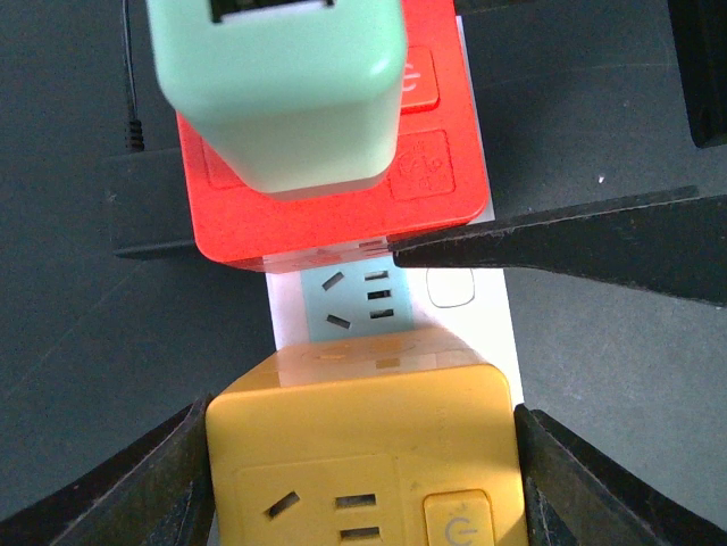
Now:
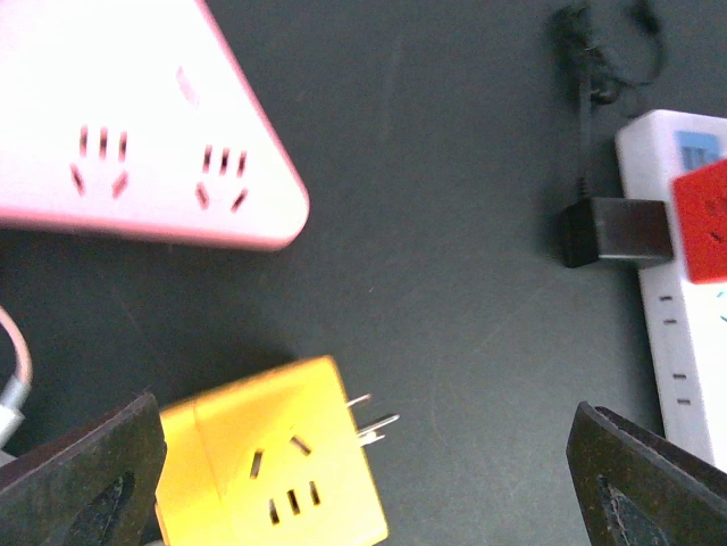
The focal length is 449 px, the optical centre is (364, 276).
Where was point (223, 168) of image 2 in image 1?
out of view
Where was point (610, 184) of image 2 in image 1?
hidden
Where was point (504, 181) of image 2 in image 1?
[44, 153]
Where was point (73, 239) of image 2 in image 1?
out of view
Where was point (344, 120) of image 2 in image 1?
out of view
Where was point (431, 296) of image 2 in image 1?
out of view
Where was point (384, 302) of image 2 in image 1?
out of view
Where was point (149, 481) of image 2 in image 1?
on the gripper
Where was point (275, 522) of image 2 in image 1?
out of view
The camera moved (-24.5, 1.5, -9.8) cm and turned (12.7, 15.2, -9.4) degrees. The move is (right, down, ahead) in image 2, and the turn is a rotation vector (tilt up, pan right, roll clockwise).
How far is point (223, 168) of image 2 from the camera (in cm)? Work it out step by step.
Match in image 1: out of view, so can't triangulate
Depth by eye ≈ 16.9 cm
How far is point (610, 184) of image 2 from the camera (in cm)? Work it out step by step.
Match in image 1: hidden, so can't triangulate
Depth by eye ≈ 26.9 cm
